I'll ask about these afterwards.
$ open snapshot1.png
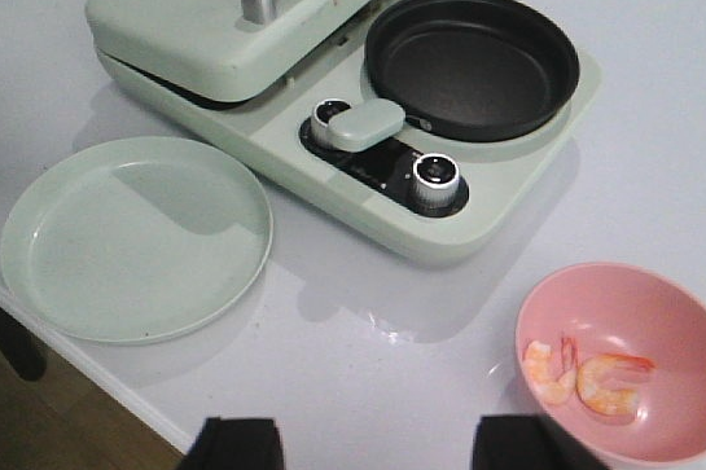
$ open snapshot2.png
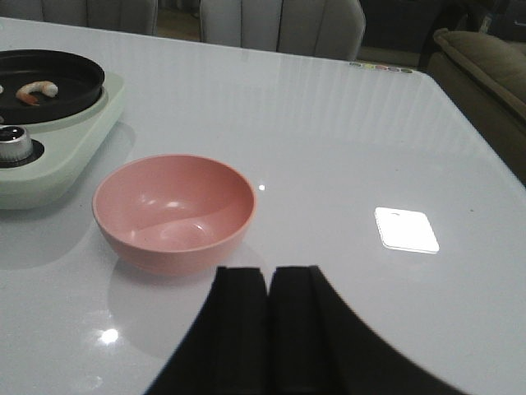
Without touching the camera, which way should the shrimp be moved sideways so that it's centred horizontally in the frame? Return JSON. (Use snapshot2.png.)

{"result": "right"}

